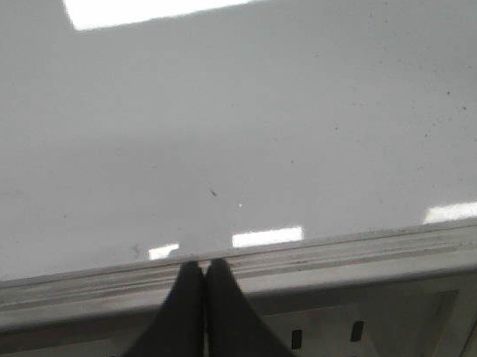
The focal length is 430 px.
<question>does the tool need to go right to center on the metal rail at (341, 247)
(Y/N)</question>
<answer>Y</answer>
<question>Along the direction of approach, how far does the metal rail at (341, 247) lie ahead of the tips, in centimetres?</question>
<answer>That'd be 5.6 centimetres.</answer>
